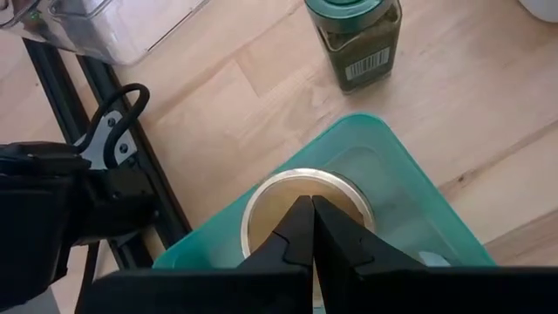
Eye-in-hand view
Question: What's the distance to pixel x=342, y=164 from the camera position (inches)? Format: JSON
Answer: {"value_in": 8.9}

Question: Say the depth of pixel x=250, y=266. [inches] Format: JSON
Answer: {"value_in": 2.2}

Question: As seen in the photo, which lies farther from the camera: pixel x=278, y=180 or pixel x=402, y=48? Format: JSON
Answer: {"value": "pixel x=402, y=48"}

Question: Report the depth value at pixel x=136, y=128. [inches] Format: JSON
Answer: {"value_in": 11.0}

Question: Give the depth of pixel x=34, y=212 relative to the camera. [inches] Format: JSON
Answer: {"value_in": 5.3}

